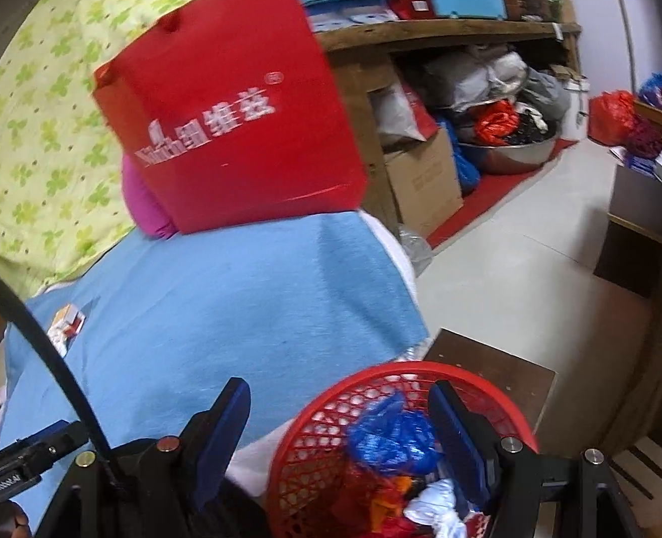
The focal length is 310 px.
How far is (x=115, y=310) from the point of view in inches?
16.94

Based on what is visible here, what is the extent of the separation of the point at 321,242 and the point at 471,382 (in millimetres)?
222

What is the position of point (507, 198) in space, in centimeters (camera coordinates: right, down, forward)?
(64.1, -27.2, 98.3)

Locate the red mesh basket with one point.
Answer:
(381, 372)

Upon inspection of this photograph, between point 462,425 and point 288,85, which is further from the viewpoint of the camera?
point 288,85

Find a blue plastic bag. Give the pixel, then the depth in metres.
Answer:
(391, 435), 0.265 metres

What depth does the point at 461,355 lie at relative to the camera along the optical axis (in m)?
0.406

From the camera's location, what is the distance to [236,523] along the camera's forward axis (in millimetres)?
191

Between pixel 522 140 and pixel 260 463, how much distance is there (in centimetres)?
125.1

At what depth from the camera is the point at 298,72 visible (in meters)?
0.279

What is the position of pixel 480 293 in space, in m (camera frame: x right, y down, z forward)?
(0.389, 0.058, 0.738)

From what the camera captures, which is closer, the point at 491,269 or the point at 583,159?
the point at 491,269

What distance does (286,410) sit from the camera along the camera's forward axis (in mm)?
280

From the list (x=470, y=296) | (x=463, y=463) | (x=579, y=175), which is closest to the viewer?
(x=463, y=463)

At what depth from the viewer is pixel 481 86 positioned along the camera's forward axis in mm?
834

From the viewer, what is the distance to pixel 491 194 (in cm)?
101.1

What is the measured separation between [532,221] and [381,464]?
3.067 feet

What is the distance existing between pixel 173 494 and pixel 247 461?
0.254 meters

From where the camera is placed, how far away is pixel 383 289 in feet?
1.128
